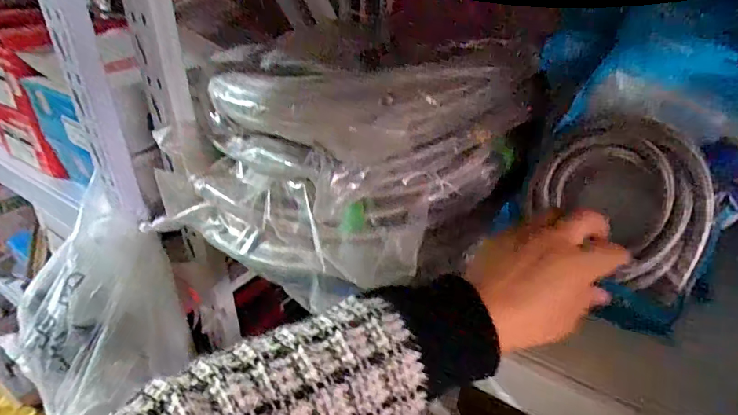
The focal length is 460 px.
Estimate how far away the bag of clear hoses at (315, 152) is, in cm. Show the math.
Edges: (176, 142), (516, 142)
True span ≈ 31.8 cm
Span in pixels = 516 - 176 = 340 px
Distance from the camera = focal length · true span / span in pixels = 460 · 31.8 / 340 = 43.0 cm
